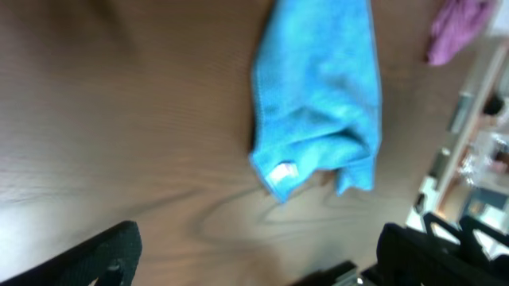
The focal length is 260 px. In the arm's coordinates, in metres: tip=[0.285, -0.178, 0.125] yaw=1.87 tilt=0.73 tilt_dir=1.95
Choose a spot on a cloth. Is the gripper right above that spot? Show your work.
Cloth: at (316, 99)
Going straight down, the gripper lands at: (132, 132)
Gap right in the image ≈ 0.196 m
Gap up in the image ≈ -0.001 m
Image right, in the arm's axes = (cos(yaw), sin(yaw)) = (cos(1.87), sin(1.87)) = (-0.295, 0.956)
Image up, in the arm's axes = (-sin(yaw), cos(yaw)) = (-0.956, -0.295)
Move = gap right * image right + gap up * image up = 0.196 * (-0.295, 0.956) + (-0.001) * (-0.956, -0.295) = (-0.057, 0.188) m
New position = tip + move = (0.285, -0.178) + (-0.057, 0.188) = (0.228, 0.010) m
Length of the move = sqrt((-0.057)^2 + 0.188^2) = 0.196 m
Lined up (within 0.02 m)? 0.196 >= 0.02, so no
